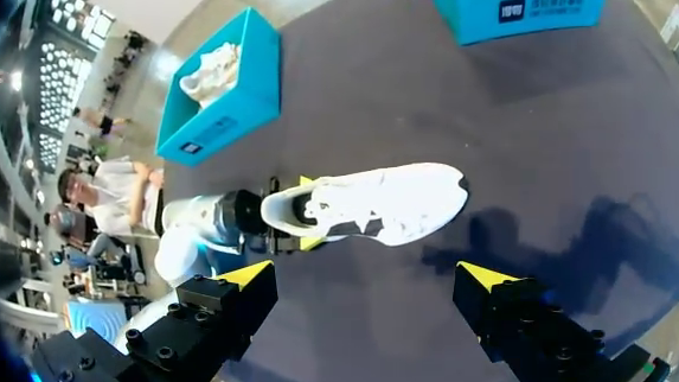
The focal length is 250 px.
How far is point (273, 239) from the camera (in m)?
0.392
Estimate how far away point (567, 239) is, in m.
0.277
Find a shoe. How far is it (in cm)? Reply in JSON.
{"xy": [379, 208], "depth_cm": 31.3}
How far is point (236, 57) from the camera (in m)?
0.543
